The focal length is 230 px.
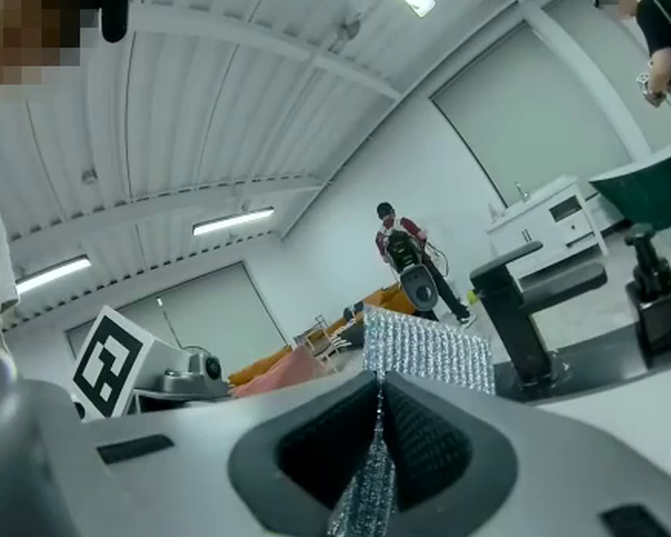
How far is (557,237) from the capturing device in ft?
4.879

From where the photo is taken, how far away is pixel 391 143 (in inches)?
112.05

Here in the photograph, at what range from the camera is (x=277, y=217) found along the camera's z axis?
179.92 inches

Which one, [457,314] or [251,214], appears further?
[251,214]

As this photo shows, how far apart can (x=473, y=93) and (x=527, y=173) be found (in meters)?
1.131

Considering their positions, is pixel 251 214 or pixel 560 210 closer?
pixel 560 210

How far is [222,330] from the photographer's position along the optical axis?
157.75 inches

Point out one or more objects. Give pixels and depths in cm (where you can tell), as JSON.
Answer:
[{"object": "pink plate", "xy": [277, 366], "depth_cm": 117.7}, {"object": "scrubber", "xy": [423, 357]}]

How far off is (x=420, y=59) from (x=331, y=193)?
2382mm

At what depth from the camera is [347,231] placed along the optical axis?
3869 mm

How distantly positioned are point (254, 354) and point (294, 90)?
4.036m

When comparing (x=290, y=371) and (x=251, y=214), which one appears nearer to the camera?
(x=290, y=371)

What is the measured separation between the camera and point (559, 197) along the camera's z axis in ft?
4.561

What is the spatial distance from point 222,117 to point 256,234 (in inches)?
120.79

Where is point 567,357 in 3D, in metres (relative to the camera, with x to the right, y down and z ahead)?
(0.297, 0.123, 0.204)

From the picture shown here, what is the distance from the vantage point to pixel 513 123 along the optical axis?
1813 mm

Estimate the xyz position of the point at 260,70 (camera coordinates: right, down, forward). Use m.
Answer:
(-0.662, -1.567, 1.527)

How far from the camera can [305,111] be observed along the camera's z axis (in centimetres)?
223.2
